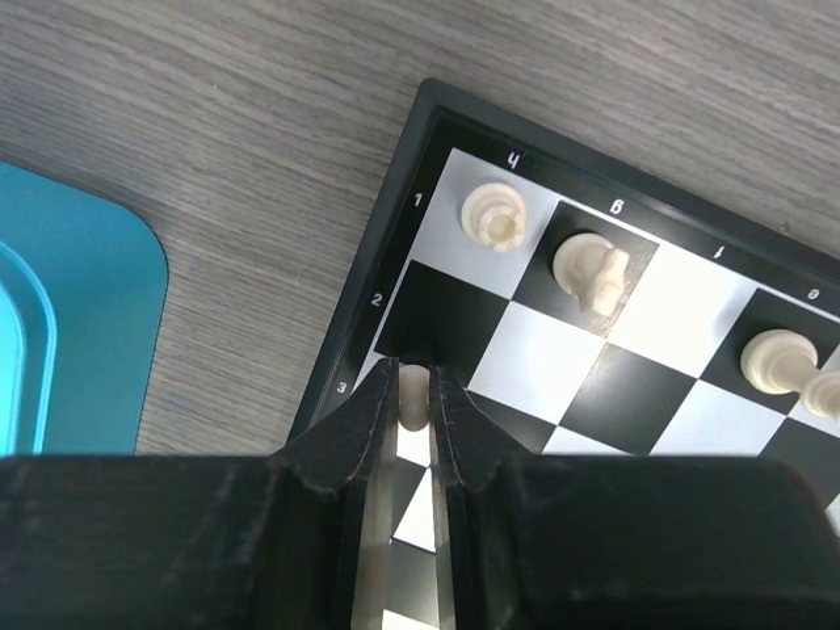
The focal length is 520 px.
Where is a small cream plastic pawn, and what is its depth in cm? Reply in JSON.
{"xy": [591, 268], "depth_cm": 12.8}
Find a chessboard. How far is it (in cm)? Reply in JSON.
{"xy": [643, 379], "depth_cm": 15.6}
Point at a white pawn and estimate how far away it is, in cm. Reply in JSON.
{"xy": [780, 360], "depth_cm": 14.2}
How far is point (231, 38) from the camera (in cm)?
14.7
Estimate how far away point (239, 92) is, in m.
0.152
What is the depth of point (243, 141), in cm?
15.6
